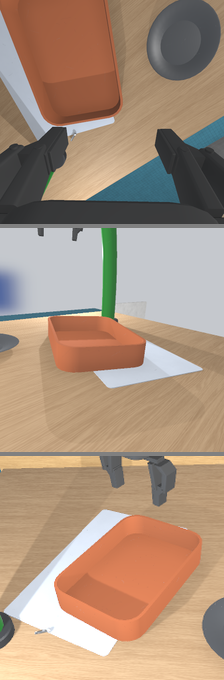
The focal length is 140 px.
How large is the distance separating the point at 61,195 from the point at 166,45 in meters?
0.627

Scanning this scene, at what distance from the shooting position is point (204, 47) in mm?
342

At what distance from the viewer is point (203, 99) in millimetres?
399

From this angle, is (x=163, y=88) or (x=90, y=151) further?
(x=90, y=151)

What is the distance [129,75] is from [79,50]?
0.146 meters

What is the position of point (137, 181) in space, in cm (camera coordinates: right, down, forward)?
(31.6, 86.9, 168.3)

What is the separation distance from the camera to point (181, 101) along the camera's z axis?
400 millimetres

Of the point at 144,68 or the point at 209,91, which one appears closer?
the point at 144,68

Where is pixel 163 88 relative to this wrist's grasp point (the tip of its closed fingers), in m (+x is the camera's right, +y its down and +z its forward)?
(0.147, -0.087, 0.271)

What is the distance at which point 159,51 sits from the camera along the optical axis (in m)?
0.345

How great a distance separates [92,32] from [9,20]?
0.171 metres

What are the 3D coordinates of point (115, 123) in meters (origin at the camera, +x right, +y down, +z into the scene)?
(0.009, 0.037, 0.422)

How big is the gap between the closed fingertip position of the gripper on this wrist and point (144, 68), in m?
0.299

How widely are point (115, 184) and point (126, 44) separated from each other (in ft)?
5.675

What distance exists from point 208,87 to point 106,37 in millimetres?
315

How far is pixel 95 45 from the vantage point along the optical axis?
0.340 metres

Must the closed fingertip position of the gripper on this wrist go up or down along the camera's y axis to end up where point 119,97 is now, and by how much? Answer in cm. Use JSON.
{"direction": "up", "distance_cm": 6.1}

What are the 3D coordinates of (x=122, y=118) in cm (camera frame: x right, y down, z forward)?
(3.1, 1.9, 41.6)

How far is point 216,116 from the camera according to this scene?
41.9 centimetres

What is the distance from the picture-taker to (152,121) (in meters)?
0.421

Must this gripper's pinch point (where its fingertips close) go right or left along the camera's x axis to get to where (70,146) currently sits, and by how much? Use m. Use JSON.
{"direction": "left", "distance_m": 0.136}

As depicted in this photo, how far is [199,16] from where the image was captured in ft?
1.038

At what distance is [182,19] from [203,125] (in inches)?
12.19

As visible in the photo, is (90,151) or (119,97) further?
(90,151)

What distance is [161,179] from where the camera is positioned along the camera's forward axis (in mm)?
1676
